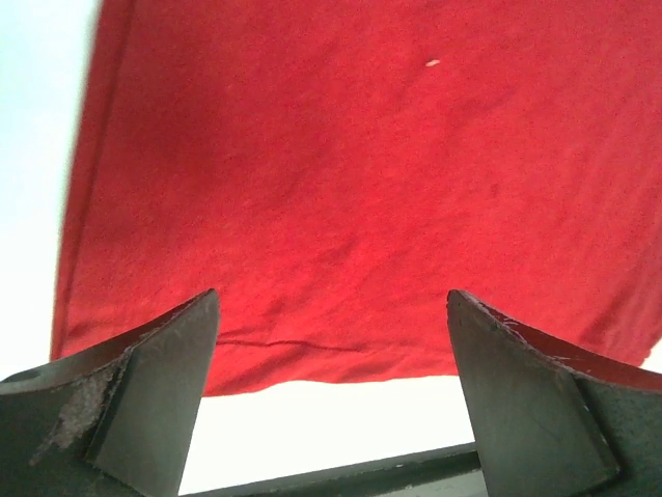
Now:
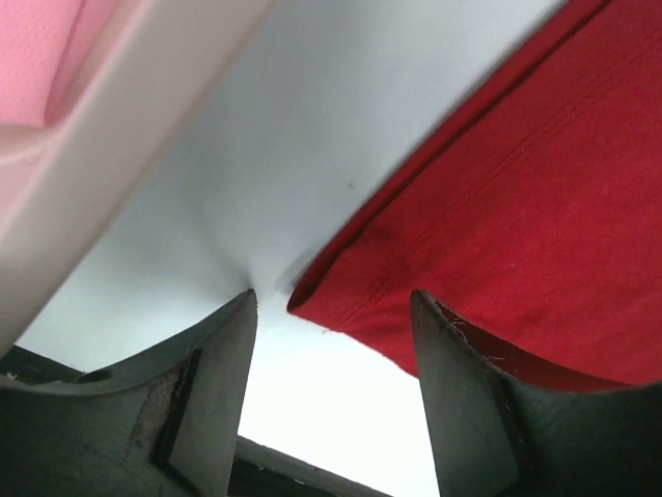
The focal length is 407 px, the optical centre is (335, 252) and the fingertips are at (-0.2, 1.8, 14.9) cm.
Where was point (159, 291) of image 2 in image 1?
out of view
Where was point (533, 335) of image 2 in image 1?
[286, 323]
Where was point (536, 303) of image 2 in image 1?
[268, 297]
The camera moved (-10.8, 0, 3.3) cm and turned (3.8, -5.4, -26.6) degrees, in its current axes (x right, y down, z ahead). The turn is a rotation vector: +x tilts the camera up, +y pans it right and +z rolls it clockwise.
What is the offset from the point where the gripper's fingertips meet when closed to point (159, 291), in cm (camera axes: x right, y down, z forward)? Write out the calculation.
Match in image 1: out of view, so can't triangulate
Depth by eye ≈ 14.3 cm
Right of the camera = (x - centre x) × depth / focal length = (159 - 335) × 14.3 / 407 = -6.2 cm
Down from the camera = (y - centre y) × depth / focal length = (291 - 252) × 14.3 / 407 = 1.4 cm
From the fingertips = (right, down, depth) - fingertips = (-6.2, 1.4, 14.3) - (-0.2, 1.8, 14.9) = (-6.0, -0.4, -0.6) cm
Would the fingertips close on that exact spot? no
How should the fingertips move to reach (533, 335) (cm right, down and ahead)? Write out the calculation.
Match in image 1: (286, 323)
Lens distortion: small
Corrected for the turn = (286, 323) rotated by (-3.8, 5.4, 26.6) degrees = (290, 328)
Parallax in x = 290 - 533 = -243 px
Pixels from centre = 290 - 335 = -45 px
Depth = (focal length × move right - pixels from centre × move ahead) / parallax = (407 × (-10.8) - (-45) × 3.3) / (-243) = (-4395.6 - (-148.5)) / (-243) = -4247.1 / (-243) = 17.5 cm
Right of the camera = (x - centre x) × depth / focal length = (533 - 335) × 17.5 / 407 = 8.5 cm
Down from the camera = (y - centre y) × depth / focal length = (335 - 252) × 17.5 / 407 = 3.6 cm
From the fingertips = (right, down, depth) - fingertips = (8.5, 3.6, 17.5) - (-0.2, 1.8, 14.9) = (8.7, 1.8, 2.6) cm
Would the fingertips close on that exact spot? no
